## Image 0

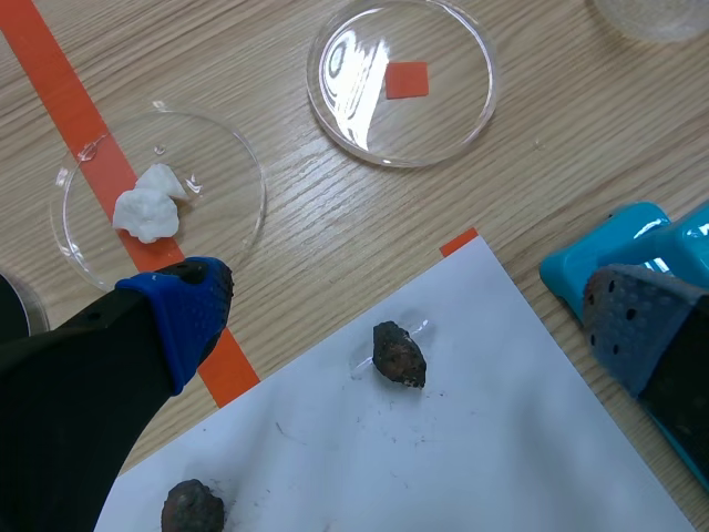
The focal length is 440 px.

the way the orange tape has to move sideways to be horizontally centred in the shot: right.
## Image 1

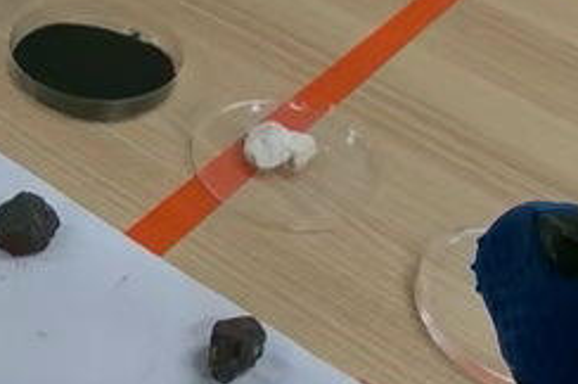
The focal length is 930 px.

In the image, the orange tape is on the left.
